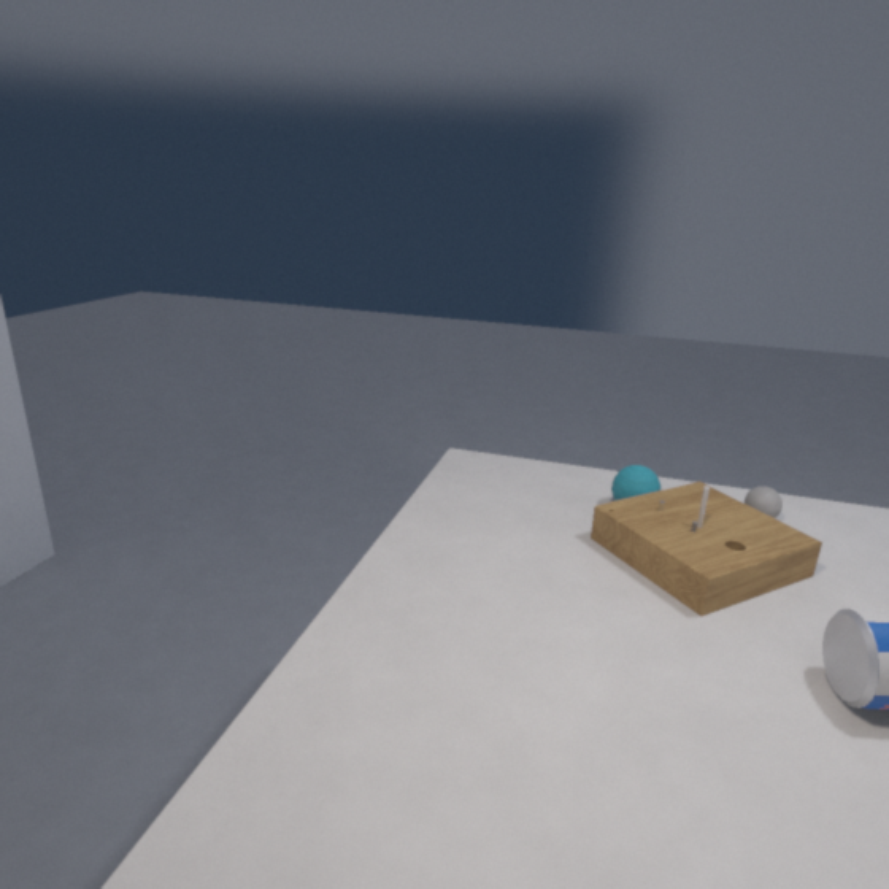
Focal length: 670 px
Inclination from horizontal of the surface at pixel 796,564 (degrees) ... 90
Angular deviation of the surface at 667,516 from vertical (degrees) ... 88
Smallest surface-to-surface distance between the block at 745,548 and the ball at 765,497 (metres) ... 0.037
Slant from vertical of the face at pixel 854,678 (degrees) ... 0
